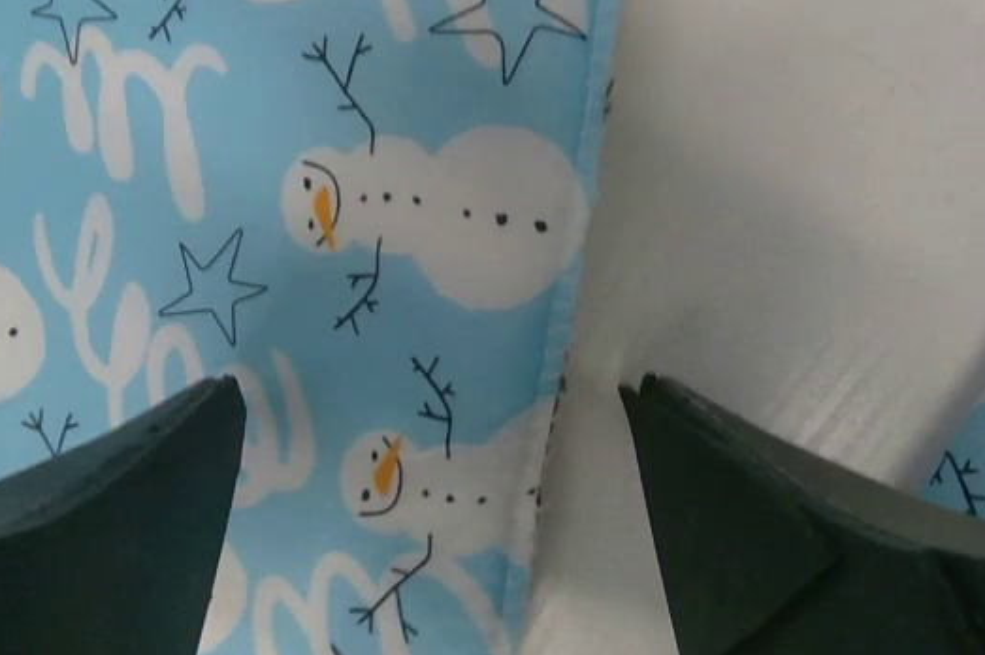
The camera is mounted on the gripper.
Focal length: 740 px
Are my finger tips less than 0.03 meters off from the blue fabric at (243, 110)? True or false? false
